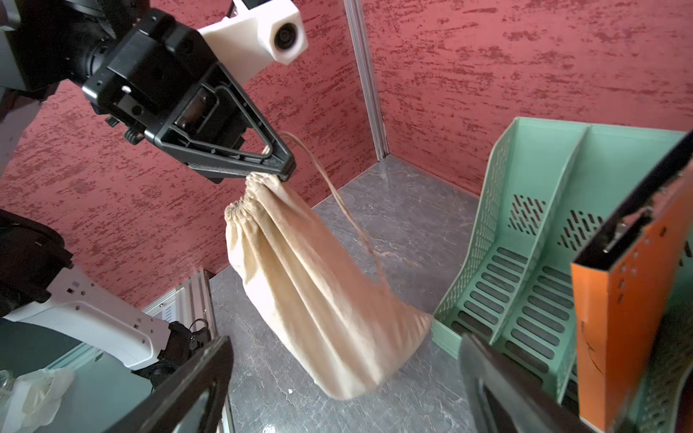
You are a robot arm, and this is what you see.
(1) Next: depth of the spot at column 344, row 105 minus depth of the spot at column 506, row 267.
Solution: 29.4 cm
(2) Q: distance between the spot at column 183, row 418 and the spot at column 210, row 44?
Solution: 20.6 cm
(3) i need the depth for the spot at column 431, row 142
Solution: 71.2 cm
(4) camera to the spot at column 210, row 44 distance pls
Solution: 17.6 cm
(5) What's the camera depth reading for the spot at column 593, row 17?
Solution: 32.3 cm
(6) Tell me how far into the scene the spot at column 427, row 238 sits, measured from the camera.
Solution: 59.8 cm
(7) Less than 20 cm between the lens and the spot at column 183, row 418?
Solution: Yes
